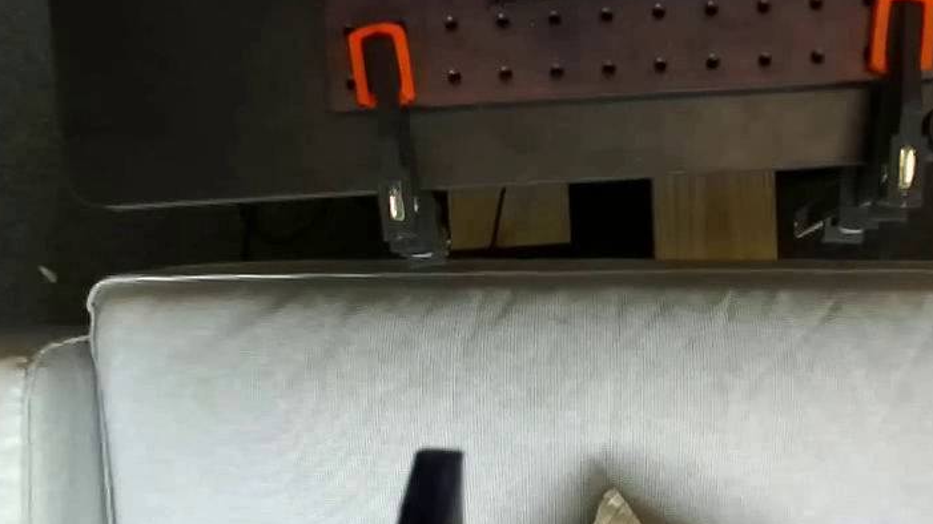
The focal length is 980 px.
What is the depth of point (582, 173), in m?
0.803
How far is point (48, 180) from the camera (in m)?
1.663
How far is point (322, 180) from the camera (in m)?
0.815
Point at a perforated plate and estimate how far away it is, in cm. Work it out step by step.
Position in the image: (749, 29)
Edge pixels: (326, 15), (871, 15)
Apparent size = 871 - 326 = 545 px
Real size ≈ 43.3 cm
Depth = focal length * real size / apparent size = 980 * 43.3 / 545 = 77.9 cm
